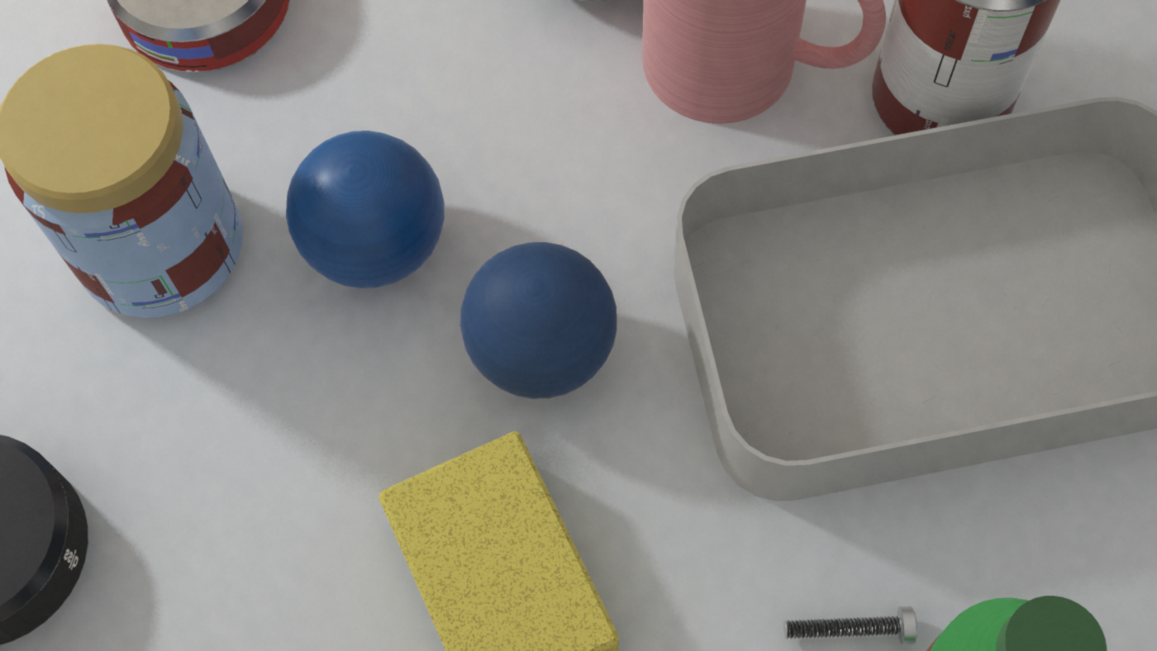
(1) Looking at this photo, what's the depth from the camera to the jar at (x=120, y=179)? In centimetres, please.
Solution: 60.5
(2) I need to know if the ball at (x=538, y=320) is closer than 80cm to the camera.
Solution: Yes.
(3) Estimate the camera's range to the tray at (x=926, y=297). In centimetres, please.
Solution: 69.8
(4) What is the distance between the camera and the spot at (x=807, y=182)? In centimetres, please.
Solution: 70.1
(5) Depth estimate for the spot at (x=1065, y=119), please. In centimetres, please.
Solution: 69.4
